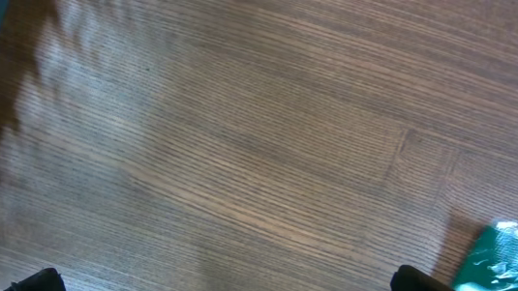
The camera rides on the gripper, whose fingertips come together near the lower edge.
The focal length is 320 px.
Q: How much reach is still needed along the approach axis to get level with the green packet in cm? Just the number.
A: 8.4
Q: The green packet — left of the gripper or not? Answer yes or no.
A: no
